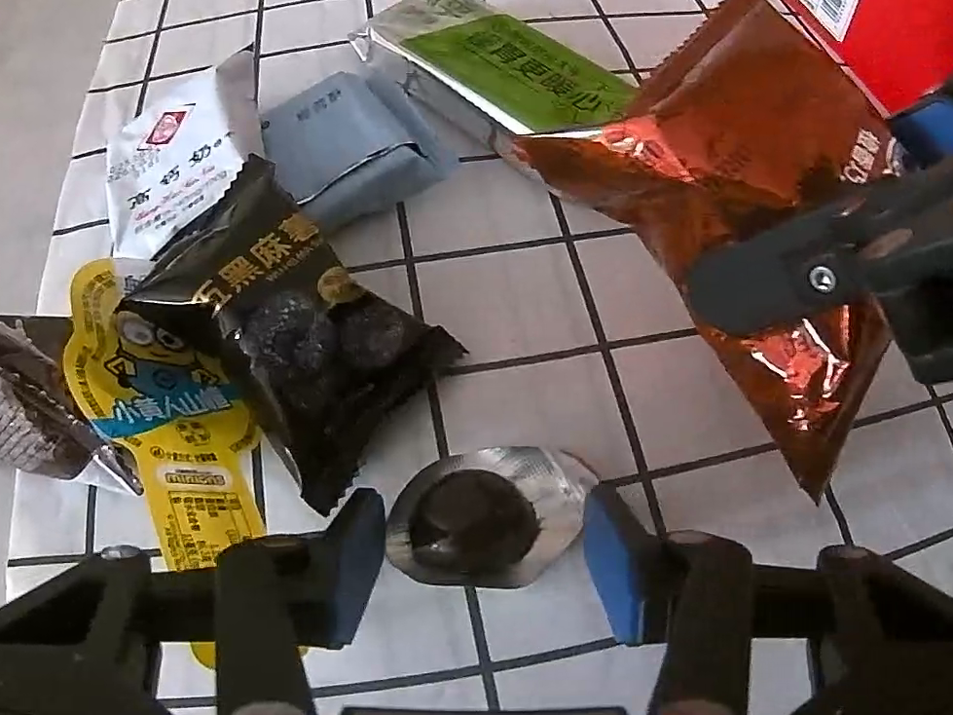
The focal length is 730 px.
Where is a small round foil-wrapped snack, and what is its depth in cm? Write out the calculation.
Location: (489, 515)
Edge pixels: (487, 586), (495, 448)
Size in the image = sqrt((495 - 487)^2 + (586 - 448)^2) = 138 px
Actual size: about 3.2 cm
Distance from the camera = focal length * actual size / size in the image = 730 * 3.2 / 138 = 16.9 cm
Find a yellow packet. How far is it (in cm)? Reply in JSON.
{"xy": [148, 392], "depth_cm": 15.9}
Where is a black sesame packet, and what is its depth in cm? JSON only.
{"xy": [321, 357], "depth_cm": 16.4}
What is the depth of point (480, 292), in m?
0.205
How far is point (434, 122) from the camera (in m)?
0.240
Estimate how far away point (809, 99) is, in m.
0.135
